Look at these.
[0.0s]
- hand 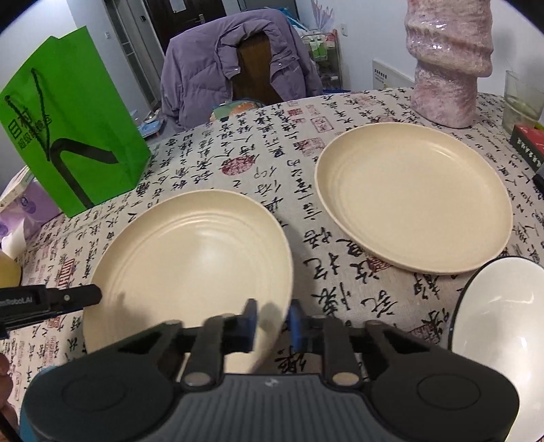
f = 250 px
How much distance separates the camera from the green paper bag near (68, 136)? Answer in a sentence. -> Looking through the camera, the green paper bag near (68, 136) is about 236 millimetres away.
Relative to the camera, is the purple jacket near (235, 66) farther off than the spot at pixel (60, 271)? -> yes
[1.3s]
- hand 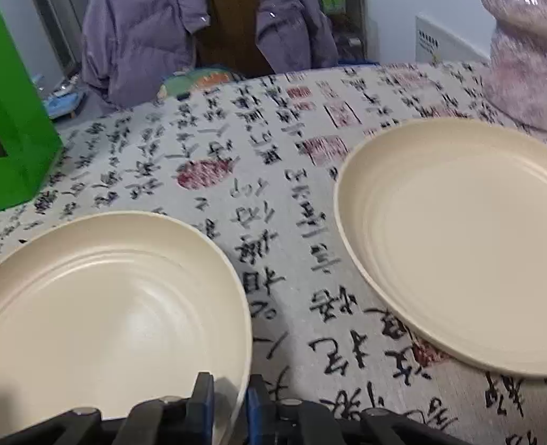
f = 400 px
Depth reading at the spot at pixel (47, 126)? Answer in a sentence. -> The z-distance from the camera to the spot at pixel (47, 126) is 352 millimetres.
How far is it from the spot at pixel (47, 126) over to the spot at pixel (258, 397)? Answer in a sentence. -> The real-world distance between the spot at pixel (47, 126) and the spot at pixel (258, 397) is approximately 368 millimetres.
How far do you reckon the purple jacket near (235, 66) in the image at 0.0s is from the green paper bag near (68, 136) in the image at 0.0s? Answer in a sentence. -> The purple jacket near (235, 66) in the image at 0.0s and the green paper bag near (68, 136) in the image at 0.0s are 700 millimetres apart.
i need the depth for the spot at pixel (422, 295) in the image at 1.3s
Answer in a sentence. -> The camera sees the spot at pixel (422, 295) in the image at 1.3s at a depth of 194 millimetres.
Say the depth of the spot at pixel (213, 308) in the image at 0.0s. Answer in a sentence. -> The camera is separated from the spot at pixel (213, 308) in the image at 0.0s by 176 millimetres.
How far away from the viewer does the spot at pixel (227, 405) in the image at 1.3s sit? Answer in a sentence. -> From where the picture was taken, the spot at pixel (227, 405) in the image at 1.3s is about 132 millimetres away.
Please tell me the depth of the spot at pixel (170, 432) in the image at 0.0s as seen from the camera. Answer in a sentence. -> The distance from the camera to the spot at pixel (170, 432) in the image at 0.0s comes out to 36 millimetres.
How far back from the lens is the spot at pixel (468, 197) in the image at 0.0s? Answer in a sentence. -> The spot at pixel (468, 197) in the image at 0.0s appears at a camera distance of 200 millimetres.
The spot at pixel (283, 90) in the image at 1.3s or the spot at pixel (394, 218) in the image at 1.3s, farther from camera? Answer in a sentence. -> Measured from the camera, the farther of the spot at pixel (283, 90) in the image at 1.3s and the spot at pixel (394, 218) in the image at 1.3s is the spot at pixel (283, 90) in the image at 1.3s.
